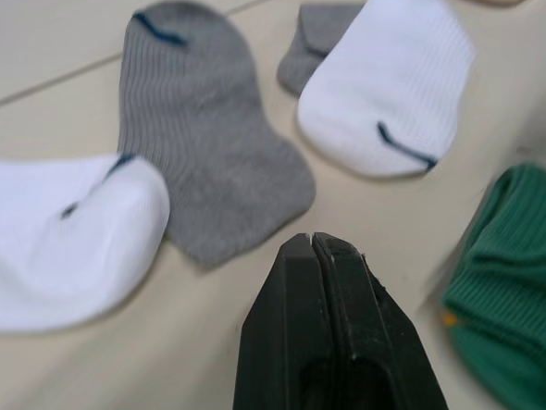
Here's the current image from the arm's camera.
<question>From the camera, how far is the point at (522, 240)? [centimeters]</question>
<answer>15.0 cm, roughly.</answer>
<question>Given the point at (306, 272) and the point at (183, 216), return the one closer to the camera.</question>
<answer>The point at (306, 272) is nearer.</answer>
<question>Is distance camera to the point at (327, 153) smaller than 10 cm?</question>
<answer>no</answer>
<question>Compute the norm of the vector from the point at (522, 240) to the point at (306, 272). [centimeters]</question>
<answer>I get 12.6 cm.</answer>
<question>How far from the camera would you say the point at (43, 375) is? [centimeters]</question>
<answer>Roughly 12.8 cm.</answer>
